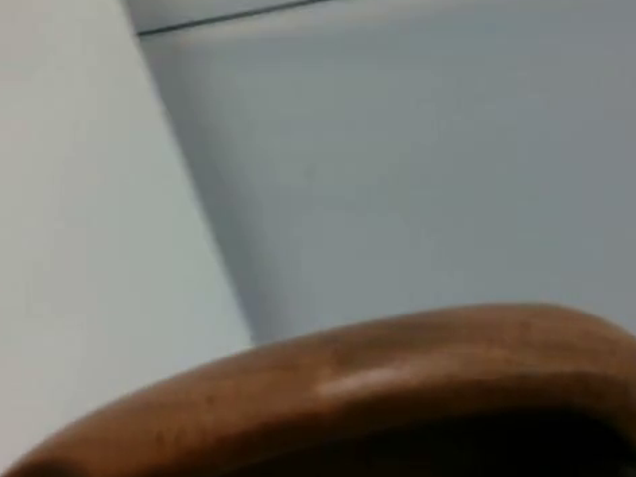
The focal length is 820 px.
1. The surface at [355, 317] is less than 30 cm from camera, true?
No.
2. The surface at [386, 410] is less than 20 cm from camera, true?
Yes.
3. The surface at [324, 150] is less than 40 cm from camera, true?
No.
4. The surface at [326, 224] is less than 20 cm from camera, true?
No.
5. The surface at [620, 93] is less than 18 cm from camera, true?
No.
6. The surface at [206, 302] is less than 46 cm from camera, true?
No.
